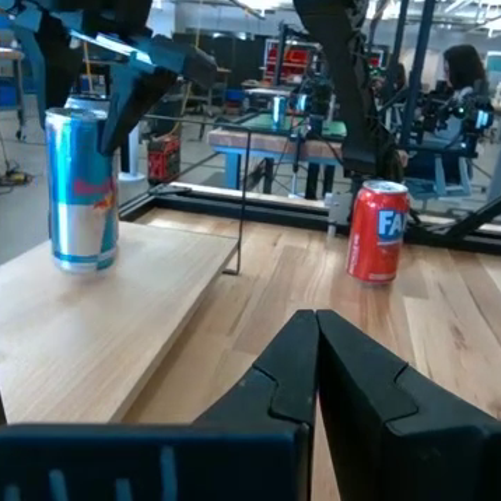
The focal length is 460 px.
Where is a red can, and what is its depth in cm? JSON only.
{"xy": [382, 199], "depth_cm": 53.6}
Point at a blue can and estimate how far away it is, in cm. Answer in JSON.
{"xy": [81, 177], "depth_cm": 36.8}
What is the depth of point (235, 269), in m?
0.588
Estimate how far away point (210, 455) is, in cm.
3.6
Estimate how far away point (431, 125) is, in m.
2.382
